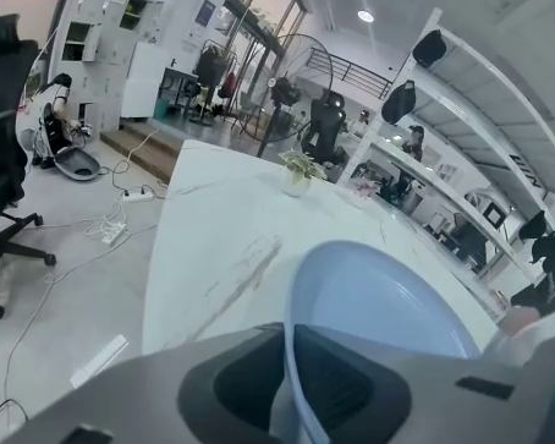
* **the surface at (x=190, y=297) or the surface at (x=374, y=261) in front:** the surface at (x=190, y=297)
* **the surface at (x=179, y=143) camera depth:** 1908 mm
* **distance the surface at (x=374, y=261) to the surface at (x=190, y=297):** 199 mm
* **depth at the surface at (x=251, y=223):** 215 mm
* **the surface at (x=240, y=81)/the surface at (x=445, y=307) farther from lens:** the surface at (x=240, y=81)
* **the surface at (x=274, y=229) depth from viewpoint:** 223 mm
